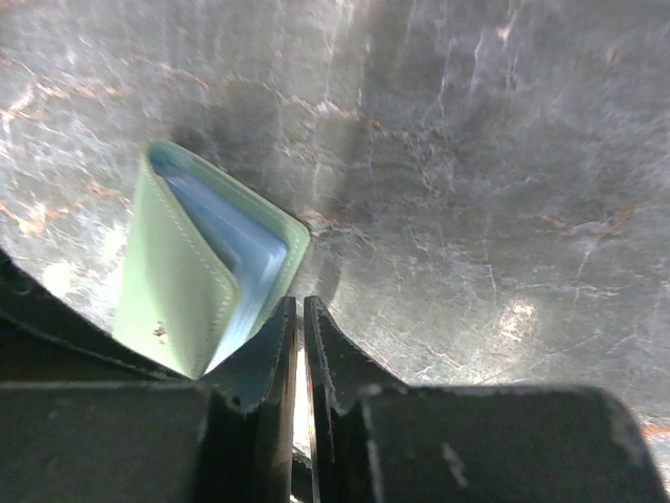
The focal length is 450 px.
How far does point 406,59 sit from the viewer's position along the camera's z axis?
0.131 m

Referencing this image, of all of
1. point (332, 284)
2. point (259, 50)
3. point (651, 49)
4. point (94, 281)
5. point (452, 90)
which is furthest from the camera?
point (94, 281)

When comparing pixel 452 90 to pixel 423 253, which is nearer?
pixel 452 90

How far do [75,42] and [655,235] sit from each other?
218 millimetres

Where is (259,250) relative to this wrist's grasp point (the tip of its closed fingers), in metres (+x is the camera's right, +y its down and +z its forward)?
(-0.017, -0.018, 0.017)

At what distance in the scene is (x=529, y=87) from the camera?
0.121 metres

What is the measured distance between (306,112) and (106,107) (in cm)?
9.9

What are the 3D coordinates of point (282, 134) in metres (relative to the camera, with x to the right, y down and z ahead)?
(-0.019, -0.041, 0.157)

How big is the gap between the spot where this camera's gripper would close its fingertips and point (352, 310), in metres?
0.030

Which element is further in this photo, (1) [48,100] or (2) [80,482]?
(1) [48,100]

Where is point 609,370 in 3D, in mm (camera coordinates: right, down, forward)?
(82, 36, 140)

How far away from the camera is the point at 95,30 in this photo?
0.578ft

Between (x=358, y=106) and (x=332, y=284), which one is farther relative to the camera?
(x=332, y=284)

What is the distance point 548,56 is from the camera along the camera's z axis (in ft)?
0.383

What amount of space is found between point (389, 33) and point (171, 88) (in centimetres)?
8.9

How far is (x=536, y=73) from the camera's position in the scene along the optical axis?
0.392ft

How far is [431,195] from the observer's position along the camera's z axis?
143mm

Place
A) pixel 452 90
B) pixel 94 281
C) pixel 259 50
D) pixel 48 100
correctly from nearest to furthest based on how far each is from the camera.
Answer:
pixel 452 90, pixel 259 50, pixel 48 100, pixel 94 281

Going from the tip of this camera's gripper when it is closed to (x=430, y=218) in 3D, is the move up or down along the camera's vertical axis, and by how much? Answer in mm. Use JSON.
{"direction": "up", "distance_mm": 28}

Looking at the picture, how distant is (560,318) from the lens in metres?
0.140

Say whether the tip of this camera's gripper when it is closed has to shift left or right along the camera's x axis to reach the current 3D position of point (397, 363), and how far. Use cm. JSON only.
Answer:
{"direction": "right", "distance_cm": 3.5}

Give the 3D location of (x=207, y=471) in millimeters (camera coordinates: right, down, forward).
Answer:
(-10, 16, 33)

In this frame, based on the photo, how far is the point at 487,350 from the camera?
0.155m

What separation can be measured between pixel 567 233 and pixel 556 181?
1.5cm

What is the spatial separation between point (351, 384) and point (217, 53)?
5.07 inches

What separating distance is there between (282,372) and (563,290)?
94 millimetres

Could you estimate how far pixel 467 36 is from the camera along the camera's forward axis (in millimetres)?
122
